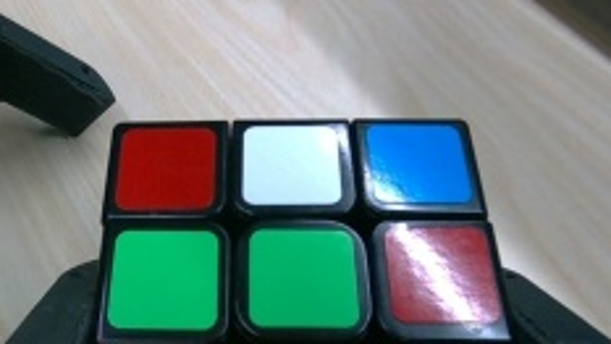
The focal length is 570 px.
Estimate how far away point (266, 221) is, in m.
0.074
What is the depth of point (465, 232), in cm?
7.3
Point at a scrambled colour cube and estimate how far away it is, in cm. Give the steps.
Position in the image: (300, 305)
Opposite edges: (99, 322), (508, 317)
Span in the image = sqrt((508 - 99)**2 + (322 - 317)**2) = 409 px
Real span ~ 5.0 cm
Distance = focal length * real span / span in the image = 570 * 5.0 / 409 = 7.0 cm
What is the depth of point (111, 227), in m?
0.074
